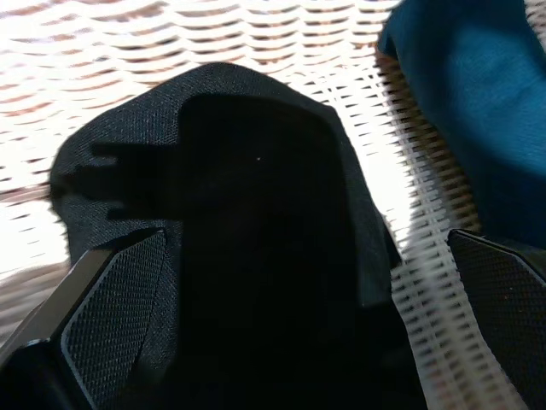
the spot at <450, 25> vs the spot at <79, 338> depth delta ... 5.2 centimeters
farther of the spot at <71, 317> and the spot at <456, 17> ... The spot at <456, 17>
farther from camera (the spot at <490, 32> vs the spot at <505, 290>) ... The spot at <490, 32>
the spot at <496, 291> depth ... 8.4 centimeters
